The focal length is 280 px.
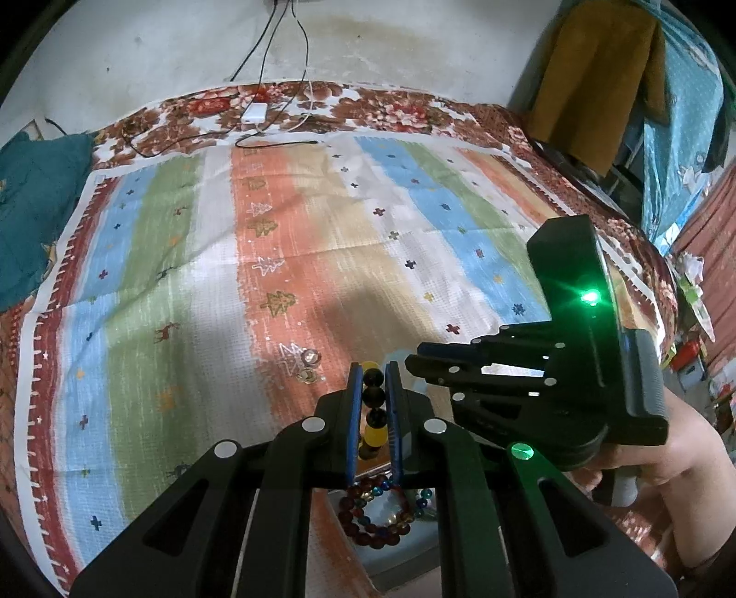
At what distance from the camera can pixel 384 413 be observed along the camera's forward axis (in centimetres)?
10.9

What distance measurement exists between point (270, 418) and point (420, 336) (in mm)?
188

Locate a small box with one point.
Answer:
(396, 558)

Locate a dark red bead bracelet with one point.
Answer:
(375,515)

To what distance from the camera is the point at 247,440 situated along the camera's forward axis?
0.707ft

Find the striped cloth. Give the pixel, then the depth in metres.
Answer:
(183,276), 0.293 metres

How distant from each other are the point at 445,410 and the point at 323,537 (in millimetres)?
154

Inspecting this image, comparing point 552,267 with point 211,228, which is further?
point 211,228

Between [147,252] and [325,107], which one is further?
[325,107]

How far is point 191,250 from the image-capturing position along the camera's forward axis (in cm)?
32.6

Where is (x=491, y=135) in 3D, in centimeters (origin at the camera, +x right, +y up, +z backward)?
(47.4, 67.6, -91.9)

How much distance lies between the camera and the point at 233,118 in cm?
60.1

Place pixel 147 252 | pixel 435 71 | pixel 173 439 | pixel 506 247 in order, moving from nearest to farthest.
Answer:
pixel 173 439
pixel 147 252
pixel 506 247
pixel 435 71

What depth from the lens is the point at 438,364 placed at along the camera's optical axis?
0.607 feet

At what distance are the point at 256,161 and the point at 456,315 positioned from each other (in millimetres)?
479

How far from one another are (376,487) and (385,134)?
81.4cm

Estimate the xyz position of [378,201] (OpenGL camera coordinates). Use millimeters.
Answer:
(9, 180, -474)

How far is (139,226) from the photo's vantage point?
0.338 m

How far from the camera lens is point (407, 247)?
1.363 feet

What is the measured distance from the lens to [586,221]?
0.077 metres
